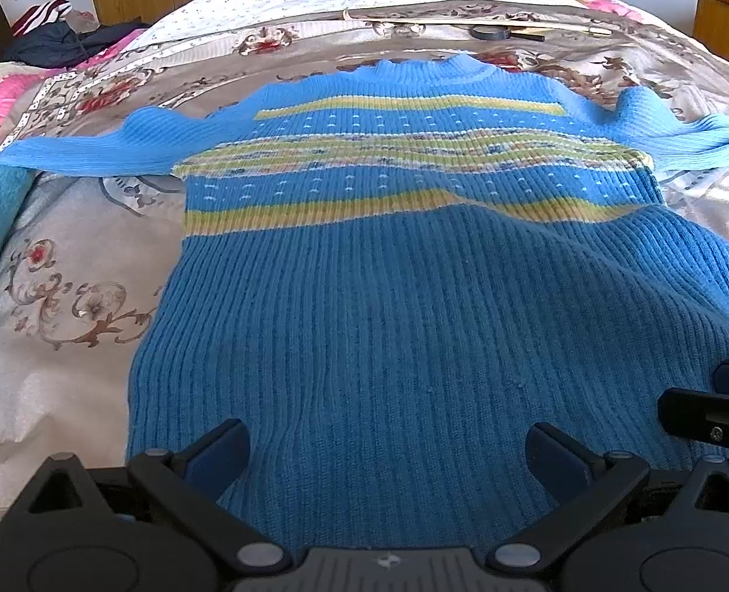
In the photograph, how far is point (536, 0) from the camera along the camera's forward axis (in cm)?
82.7

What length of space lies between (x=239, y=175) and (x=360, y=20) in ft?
1.686

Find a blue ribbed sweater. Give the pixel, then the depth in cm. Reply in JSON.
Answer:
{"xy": [414, 292], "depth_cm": 20.2}

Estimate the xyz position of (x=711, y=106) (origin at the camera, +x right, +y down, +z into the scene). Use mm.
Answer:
(427, -248, 378)

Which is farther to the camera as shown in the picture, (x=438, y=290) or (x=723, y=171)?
(x=723, y=171)

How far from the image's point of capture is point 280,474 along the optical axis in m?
0.144

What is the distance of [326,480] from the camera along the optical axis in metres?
0.143

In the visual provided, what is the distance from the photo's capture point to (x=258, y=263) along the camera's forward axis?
0.736 feet

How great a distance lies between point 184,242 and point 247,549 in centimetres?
22.0

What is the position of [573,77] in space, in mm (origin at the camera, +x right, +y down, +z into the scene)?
(229, -250, 407)

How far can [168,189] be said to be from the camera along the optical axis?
0.977ft

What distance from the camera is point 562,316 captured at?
18.1cm

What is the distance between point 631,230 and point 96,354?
304 millimetres

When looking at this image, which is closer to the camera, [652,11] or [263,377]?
[263,377]

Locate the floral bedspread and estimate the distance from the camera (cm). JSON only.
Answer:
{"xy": [68, 292], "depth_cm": 23.1}

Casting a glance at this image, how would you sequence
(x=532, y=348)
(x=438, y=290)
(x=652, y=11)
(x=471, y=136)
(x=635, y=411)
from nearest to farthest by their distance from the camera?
(x=635, y=411)
(x=532, y=348)
(x=438, y=290)
(x=471, y=136)
(x=652, y=11)

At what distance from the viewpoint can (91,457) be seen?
0.157m

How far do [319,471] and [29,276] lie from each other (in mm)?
257

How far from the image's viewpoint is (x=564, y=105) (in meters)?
0.348
